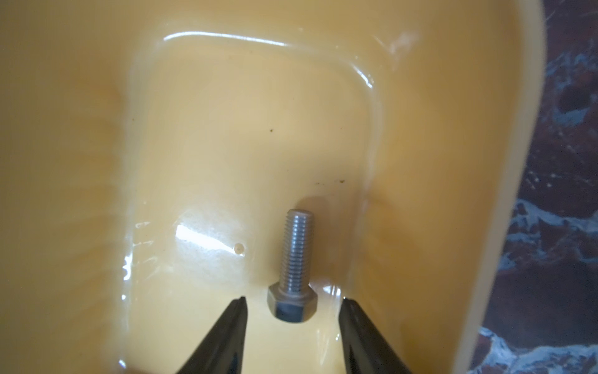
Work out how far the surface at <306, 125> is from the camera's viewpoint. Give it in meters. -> Roughly 0.114 meters
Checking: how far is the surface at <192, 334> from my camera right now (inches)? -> Roughly 5.1 inches
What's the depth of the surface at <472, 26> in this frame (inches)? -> Roughly 2.4 inches
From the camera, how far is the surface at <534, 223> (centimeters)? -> Roughly 12.2 centimeters
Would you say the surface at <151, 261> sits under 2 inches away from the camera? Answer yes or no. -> No
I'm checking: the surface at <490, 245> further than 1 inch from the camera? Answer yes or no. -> Yes
